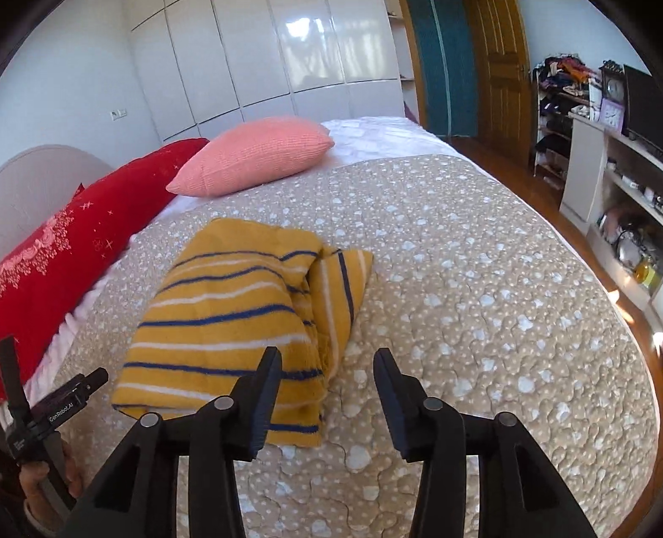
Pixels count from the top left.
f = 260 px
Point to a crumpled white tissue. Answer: I don't see any crumpled white tissue in this image.
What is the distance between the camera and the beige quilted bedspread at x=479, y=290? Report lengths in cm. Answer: 23.4 cm.
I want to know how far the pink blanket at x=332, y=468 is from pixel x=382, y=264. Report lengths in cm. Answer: No pink blanket in view, so I can't say.
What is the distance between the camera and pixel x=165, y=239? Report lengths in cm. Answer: 47.6 cm.
